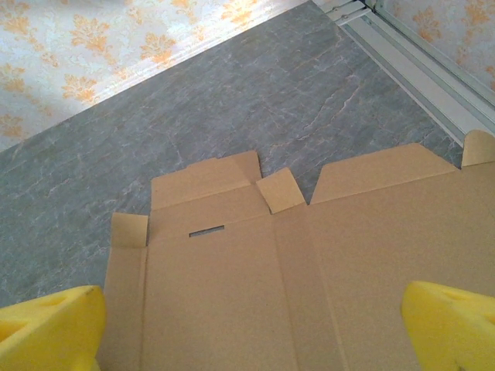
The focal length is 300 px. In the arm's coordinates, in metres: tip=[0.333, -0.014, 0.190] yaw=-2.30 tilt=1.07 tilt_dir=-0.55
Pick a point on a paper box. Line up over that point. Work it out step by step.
Paper box: pixel (255, 286)
Where the gripper would land: (322, 347)
Offset right in the image ≈ -0.053 m
Offset up in the image ≈ 0.050 m
Image right, in the arm's axes = (cos(yaw), sin(yaw)) = (cos(-2.30), sin(-2.30)) = (-0.666, -0.746)
Image up, in the arm's axes = (-sin(yaw), cos(yaw)) = (0.746, -0.666)
Move = offset right * image right + offset up * image up = -0.053 * (-0.666, -0.746) + 0.050 * (0.746, -0.666) = (0.073, 0.006) m
New position = tip + move = (0.333, -0.014) + (0.073, 0.006) = (0.406, -0.008) m
Length of the move = sqrt(0.073^2 + 0.006^2) = 0.073 m
Lined up before the move (within 0.02 m)? 0.073 >= 0.02, so no
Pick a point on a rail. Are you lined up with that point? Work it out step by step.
Rail: pixel (418, 69)
Where the gripper would land: (322, 347)
Offset right in the image ≈ 0.153 m
Offset up in the image ≈ 0.297 m
Image right, in the arm's axes = (cos(yaw), sin(yaw)) = (cos(-2.30), sin(-2.30)) = (-0.666, -0.746)
Image up, in the arm's axes = (-sin(yaw), cos(yaw)) = (0.746, -0.666)
Move = offset right * image right + offset up * image up = 0.153 * (-0.666, -0.746) + 0.297 * (0.746, -0.666) = (0.120, -0.312) m
New position = tip + move = (0.333, -0.014) + (0.120, -0.312) = (0.453, -0.326) m
Length of the move = sqrt(0.120^2 + (-0.312)^2) = 0.334 m
Lined up (within 0.02 m)? 0.334 >= 0.02, so no
